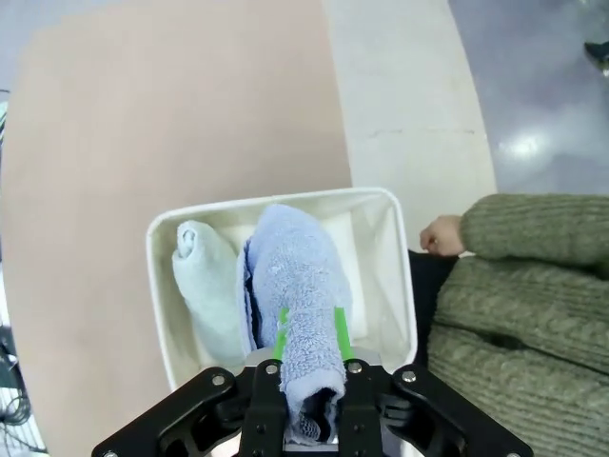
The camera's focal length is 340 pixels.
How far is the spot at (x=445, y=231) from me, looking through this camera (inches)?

Maybe 23.4 inches.

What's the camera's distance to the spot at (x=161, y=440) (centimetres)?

Its depth is about 7.6 centimetres.

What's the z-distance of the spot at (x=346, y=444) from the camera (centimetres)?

Its depth is about 7.3 centimetres.

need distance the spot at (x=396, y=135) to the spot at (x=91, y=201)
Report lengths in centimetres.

Approximately 133.4 centimetres.

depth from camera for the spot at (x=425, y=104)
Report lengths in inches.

About 59.9 inches.

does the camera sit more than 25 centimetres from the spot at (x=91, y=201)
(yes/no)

Yes.

